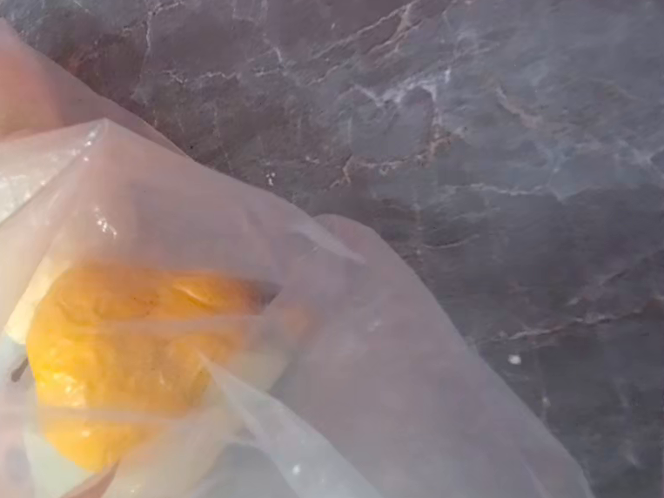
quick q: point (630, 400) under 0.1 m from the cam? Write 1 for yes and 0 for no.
0
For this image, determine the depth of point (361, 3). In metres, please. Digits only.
0.256
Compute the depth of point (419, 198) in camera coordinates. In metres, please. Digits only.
0.224
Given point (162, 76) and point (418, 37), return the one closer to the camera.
point (418, 37)
